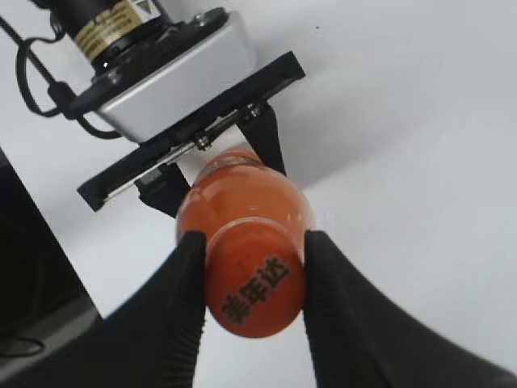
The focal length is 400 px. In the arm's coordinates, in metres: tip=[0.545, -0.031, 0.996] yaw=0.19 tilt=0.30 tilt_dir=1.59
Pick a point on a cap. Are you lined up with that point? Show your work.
Cap: at (255, 287)
Going straight down, the gripper lands at: (256, 262)
Gap right in the picture ≈ -0.001 m
Gap up in the picture ≈ -0.002 m
Picture right, in the arm's axes = (cos(yaw), sin(yaw)) = (cos(0.19), sin(0.19)) = (0.982, 0.189)
Picture up, in the arm's axes = (-sin(yaw), cos(yaw)) = (-0.189, 0.982)
Move = gap right × picture right + gap up × picture up = -0.001 × (0.982, 0.189) + (-0.002) × (-0.189, 0.982) = (-0.001, -0.002) m
New position = tip + move = (0.545, -0.031) + (-0.001, -0.002) = (0.544, -0.033) m
Distance to move = √((-0.001)² + (-0.002)²) = 0.002 m
Lined up (within 0.02 m)? 0.002 < 0.02, so yes
